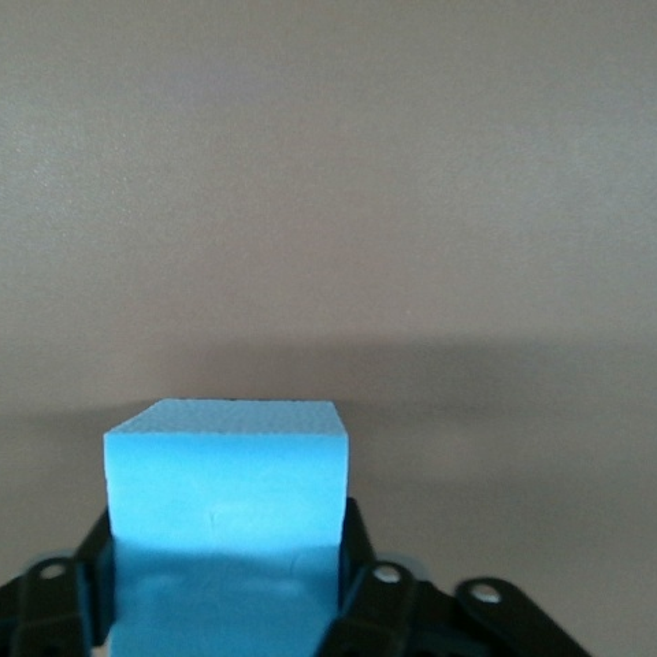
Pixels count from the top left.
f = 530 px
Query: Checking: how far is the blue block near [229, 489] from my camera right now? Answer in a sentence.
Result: The depth is 0.125 meters.
